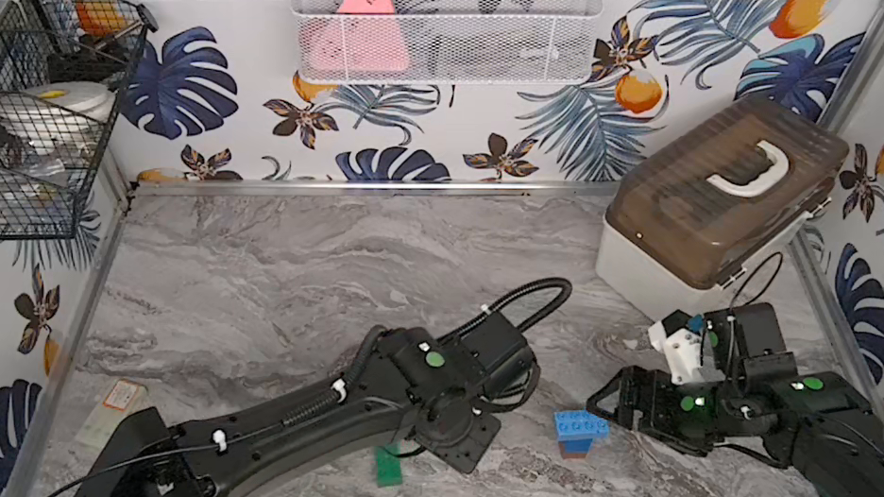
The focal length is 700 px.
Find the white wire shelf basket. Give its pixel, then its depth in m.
(358, 23), 0.934 m
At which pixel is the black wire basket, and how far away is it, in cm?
(8, 133), 84.1 cm
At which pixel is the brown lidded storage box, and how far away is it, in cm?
(708, 194), 93.5 cm
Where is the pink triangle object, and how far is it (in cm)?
(367, 26), 93.8 cm
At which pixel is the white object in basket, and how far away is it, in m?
(56, 117), 0.814 m
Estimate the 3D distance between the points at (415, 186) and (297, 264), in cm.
27.8
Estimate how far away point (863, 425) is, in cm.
56.0
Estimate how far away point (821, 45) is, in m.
1.058
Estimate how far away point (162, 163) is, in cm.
124.5
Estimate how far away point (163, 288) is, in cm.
110.4
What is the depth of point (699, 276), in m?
0.941
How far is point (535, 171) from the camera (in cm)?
126.9
